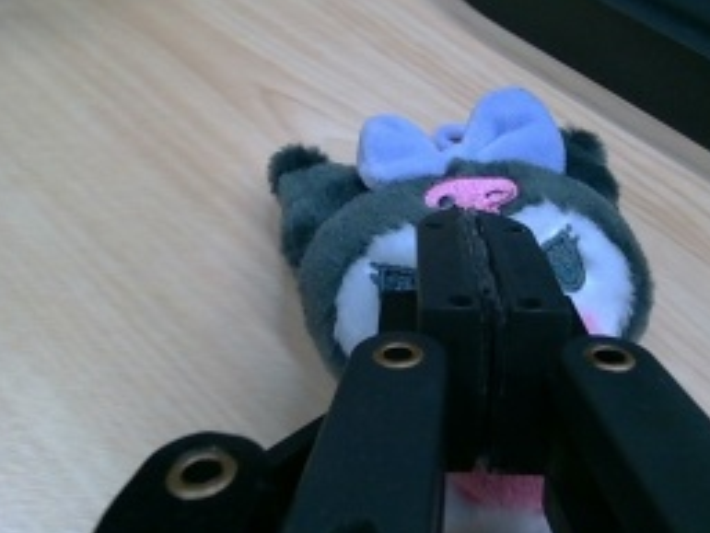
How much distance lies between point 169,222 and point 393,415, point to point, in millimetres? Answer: It's about 121mm.
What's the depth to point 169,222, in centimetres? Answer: It's 17cm away.
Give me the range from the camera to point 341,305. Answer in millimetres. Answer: About 99mm from the camera.
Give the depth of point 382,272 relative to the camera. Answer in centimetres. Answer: Close to 10cm.
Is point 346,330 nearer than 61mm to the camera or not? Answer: No
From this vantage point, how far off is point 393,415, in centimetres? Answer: It's roughly 6cm from the lens.
